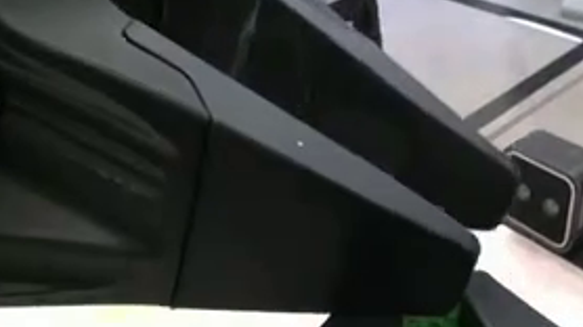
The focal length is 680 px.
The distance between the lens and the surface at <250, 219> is 4 inches.
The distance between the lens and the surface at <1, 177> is 4 inches.
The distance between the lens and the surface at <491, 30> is 101 inches.
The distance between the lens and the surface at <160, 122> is 4 inches.
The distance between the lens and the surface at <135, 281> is 4 inches.
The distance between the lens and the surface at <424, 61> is 95 inches.
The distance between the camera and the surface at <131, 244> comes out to 4 inches.
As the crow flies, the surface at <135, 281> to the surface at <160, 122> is 1 inch.
